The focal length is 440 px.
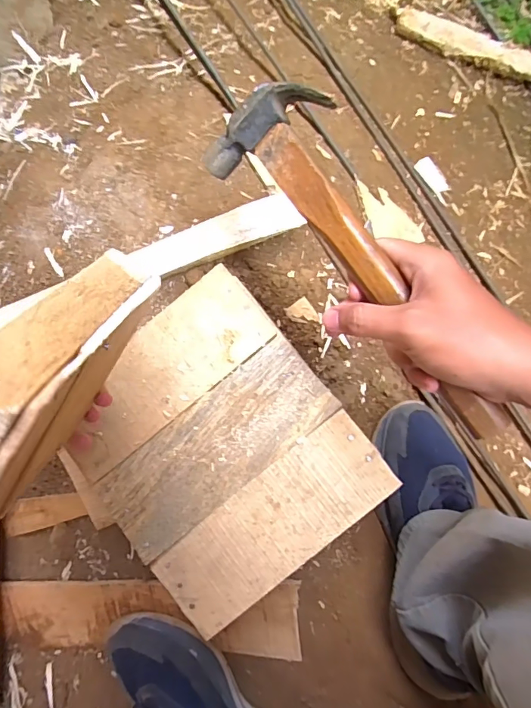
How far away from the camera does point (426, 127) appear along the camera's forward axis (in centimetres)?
62.0

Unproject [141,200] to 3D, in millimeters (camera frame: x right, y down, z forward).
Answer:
(-144, -179, 515)

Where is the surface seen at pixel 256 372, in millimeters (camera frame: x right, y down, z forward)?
(-8, 18, 420)

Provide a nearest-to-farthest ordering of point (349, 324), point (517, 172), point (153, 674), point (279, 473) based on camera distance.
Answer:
1. point (349, 324)
2. point (279, 473)
3. point (153, 674)
4. point (517, 172)

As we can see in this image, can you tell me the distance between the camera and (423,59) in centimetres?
64.4

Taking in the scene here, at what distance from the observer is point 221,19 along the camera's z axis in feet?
2.142

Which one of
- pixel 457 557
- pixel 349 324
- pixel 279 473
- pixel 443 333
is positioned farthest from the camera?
pixel 279 473

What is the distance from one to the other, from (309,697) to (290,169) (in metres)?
0.542

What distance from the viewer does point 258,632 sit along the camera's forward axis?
500 mm

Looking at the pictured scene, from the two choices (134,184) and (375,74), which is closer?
(134,184)

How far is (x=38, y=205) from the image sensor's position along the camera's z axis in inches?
20.93

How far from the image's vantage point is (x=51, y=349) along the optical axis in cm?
20.0

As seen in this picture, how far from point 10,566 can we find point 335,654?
41.6cm

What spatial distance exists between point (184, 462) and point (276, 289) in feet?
0.732

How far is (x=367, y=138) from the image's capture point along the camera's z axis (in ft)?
1.987

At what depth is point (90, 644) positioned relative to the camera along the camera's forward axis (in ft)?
1.793

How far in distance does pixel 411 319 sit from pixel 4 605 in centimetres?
61.2

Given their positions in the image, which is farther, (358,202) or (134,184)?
(358,202)

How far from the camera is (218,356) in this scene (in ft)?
1.390

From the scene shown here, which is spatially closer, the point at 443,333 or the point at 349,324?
the point at 443,333

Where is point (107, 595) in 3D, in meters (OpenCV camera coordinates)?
(-0.187, 0.287, 0.525)

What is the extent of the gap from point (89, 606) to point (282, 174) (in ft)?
1.749

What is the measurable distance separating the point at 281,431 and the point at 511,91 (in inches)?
23.57
